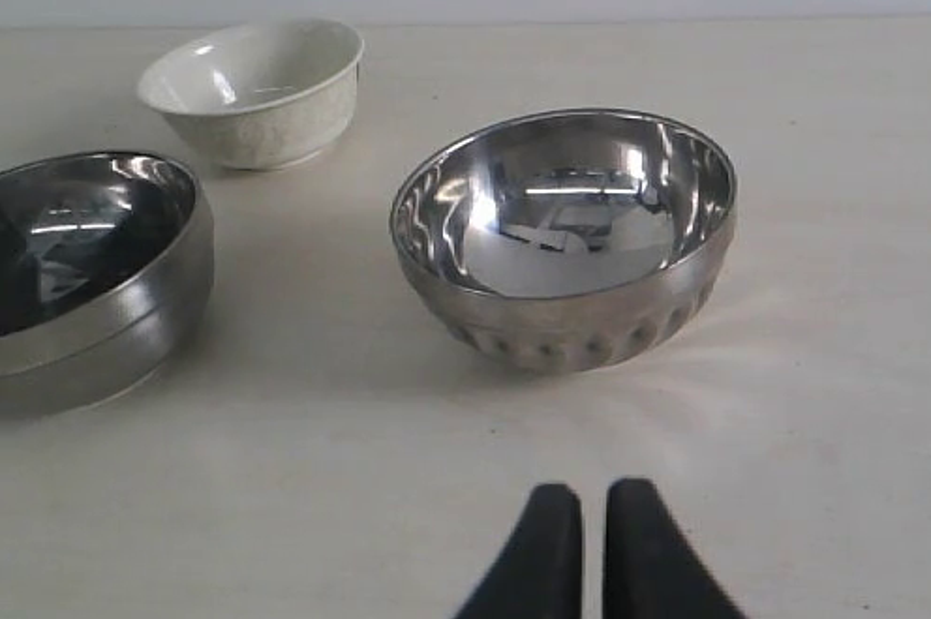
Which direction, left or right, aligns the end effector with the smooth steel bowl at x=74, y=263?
left
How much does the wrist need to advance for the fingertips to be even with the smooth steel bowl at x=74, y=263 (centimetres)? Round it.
30
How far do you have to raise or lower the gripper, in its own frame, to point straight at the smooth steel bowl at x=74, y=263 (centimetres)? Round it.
down 6
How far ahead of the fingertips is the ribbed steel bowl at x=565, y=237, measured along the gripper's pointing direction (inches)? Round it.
10
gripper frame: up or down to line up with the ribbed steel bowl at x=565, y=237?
down
